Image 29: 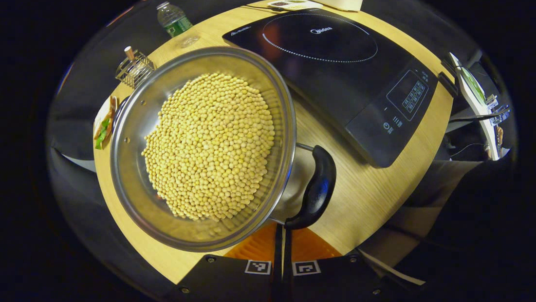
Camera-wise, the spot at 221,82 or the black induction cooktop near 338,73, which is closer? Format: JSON {"result": "black induction cooktop near 338,73"}
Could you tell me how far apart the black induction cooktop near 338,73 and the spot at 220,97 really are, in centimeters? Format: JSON {"result_cm": 15.6}
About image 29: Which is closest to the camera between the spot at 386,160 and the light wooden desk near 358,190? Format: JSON {"result": "spot at 386,160"}
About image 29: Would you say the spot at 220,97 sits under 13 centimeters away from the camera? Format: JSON {"result": false}
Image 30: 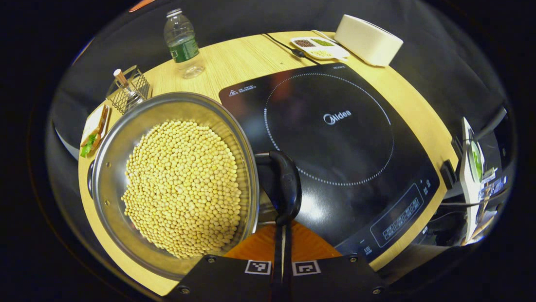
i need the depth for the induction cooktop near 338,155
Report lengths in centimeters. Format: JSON {"result_cm": 16.7}
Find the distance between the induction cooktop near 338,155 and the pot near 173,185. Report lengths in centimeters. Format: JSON {"result_cm": 20.7}
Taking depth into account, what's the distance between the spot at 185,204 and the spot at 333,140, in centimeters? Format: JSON {"result_cm": 19.9}
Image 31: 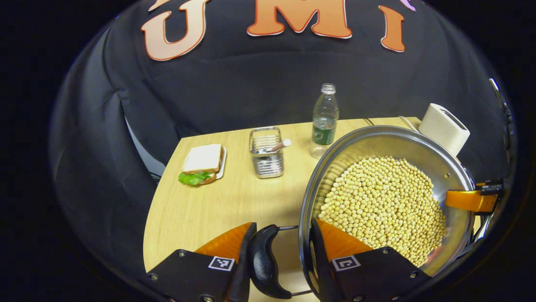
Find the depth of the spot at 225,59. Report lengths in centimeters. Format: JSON {"result_cm": 37.2}
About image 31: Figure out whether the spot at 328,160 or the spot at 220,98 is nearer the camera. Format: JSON {"result": "spot at 328,160"}
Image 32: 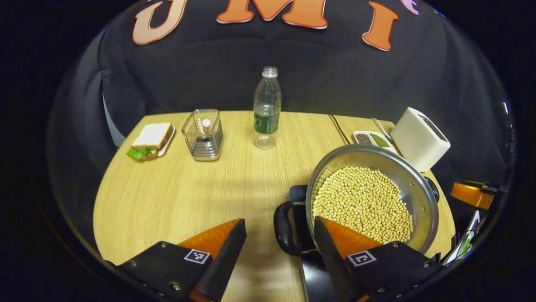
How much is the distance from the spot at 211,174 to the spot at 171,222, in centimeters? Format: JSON {"result_cm": 15.4}
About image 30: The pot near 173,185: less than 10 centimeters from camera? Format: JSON {"result": false}
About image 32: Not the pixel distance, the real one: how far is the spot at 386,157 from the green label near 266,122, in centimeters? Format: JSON {"result_cm": 27.8}
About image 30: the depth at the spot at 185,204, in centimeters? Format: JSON {"result_cm": 15.7}
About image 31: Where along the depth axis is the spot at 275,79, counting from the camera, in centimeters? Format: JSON {"result_cm": 43.5}
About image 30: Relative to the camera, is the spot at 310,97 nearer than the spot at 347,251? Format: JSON {"result": false}
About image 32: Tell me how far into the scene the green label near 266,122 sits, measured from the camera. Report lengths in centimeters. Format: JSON {"result_cm": 34.5}
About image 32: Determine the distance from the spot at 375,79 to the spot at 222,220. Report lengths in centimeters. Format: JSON {"result_cm": 71.1}
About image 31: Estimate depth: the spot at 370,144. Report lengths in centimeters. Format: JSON {"result_cm": 19.2}
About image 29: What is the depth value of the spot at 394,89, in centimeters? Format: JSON {"result_cm": 13.7}
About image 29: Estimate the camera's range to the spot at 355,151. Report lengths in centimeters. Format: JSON {"result_cm": 18.0}
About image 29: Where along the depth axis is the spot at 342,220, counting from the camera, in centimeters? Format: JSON {"result_cm": 17.1}
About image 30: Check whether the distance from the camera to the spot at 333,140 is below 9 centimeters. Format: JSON {"result": false}
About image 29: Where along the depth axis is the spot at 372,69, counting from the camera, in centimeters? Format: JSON {"result_cm": 14.6}
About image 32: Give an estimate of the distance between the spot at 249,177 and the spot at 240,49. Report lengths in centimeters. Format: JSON {"result_cm": 42.1}
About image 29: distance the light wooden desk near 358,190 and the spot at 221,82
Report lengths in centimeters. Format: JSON {"result_cm": 24.9}
